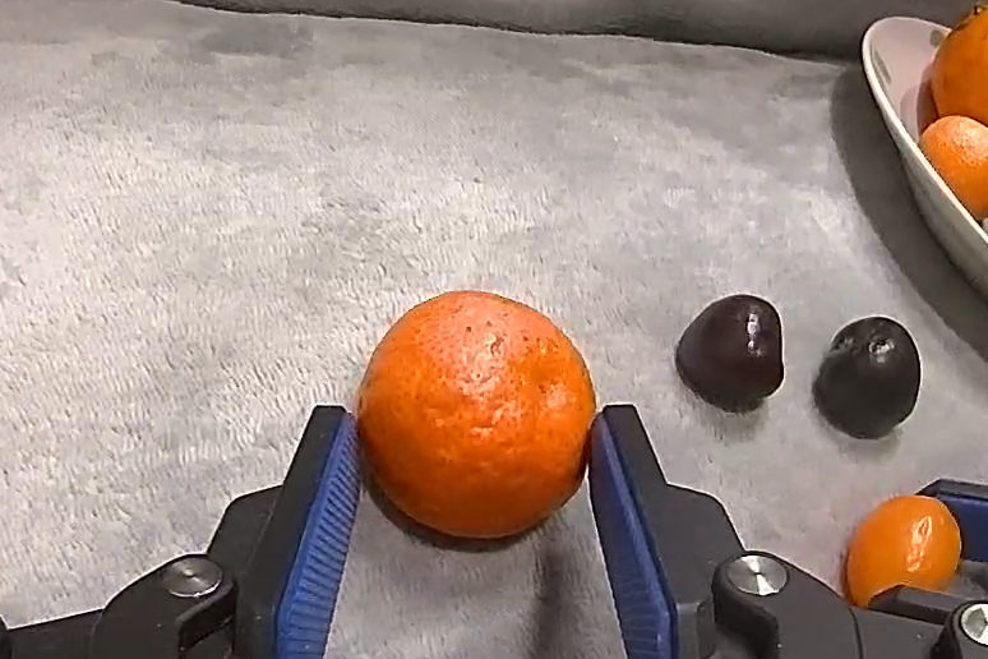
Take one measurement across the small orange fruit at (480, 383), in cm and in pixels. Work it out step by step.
Real size ≈ 3.9 cm
Opposite edges: (449, 534), (499, 296)
Size in pixels = sqrt((499 - 449)^2 + (534 - 296)^2) = 243 px
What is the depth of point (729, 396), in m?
0.157
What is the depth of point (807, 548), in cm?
14.2
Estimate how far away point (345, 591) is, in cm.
11.5
